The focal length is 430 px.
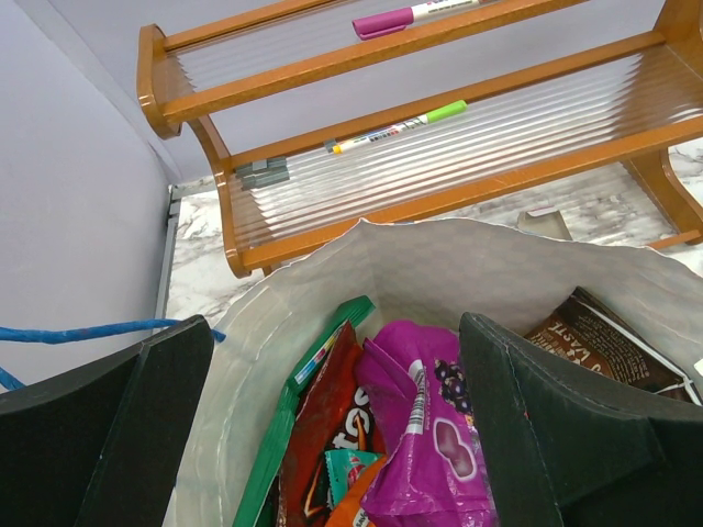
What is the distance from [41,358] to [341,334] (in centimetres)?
30.4

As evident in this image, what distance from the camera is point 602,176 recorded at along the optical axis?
0.558 metres

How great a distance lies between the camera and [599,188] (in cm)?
54.9

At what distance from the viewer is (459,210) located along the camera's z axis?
0.566 metres

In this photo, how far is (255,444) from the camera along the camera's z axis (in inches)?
10.71

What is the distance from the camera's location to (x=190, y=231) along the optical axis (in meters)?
0.626

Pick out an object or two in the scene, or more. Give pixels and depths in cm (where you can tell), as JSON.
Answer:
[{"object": "green-capped marker", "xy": [395, 126], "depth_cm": 43.2}, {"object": "teal pack", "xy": [342, 470], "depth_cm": 31.7}, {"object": "magenta candy pack", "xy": [435, 439], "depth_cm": 26.7}, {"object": "magenta marker", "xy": [411, 14]}, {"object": "glossy brown bag", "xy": [592, 347], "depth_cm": 28.8}]

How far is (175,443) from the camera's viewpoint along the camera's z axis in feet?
0.386

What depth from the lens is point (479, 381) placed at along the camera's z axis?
0.422ft

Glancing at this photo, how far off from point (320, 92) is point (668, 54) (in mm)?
363

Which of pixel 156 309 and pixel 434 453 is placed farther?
pixel 156 309

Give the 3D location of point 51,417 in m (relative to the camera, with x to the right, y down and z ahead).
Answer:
(-0.050, 0.024, 0.070)

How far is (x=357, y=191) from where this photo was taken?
413mm

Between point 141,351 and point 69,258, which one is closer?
point 141,351

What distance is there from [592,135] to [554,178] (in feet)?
0.219

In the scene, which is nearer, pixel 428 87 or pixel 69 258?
pixel 69 258

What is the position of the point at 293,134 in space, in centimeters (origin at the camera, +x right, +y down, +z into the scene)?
(-6.6, -14.5, 46.2)

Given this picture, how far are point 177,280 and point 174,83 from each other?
0.331m
